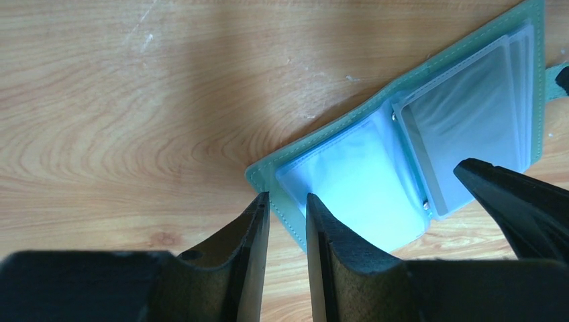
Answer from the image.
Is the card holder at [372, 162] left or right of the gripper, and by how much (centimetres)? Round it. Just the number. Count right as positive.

+4

